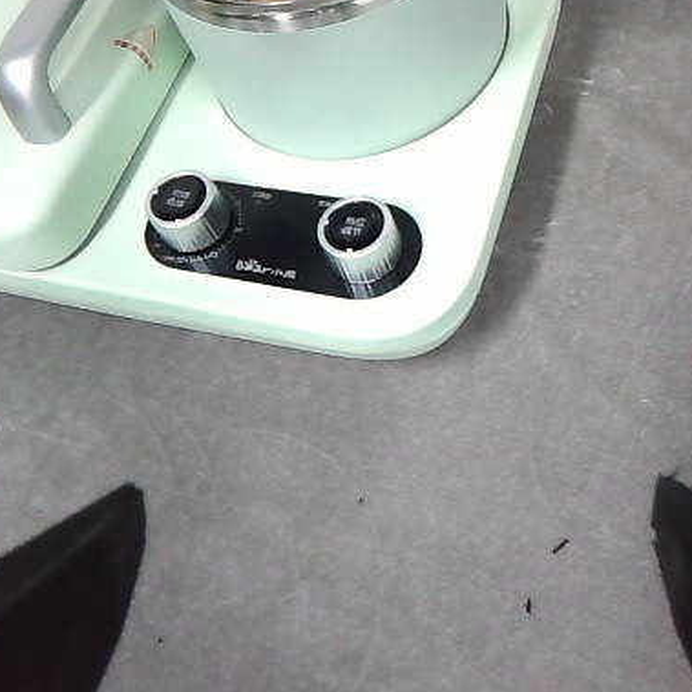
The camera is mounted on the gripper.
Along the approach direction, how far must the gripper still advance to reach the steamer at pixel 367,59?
9.8in
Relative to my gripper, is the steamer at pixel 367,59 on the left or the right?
left
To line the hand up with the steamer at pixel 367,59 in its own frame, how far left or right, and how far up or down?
0.5in left; 1.8in up
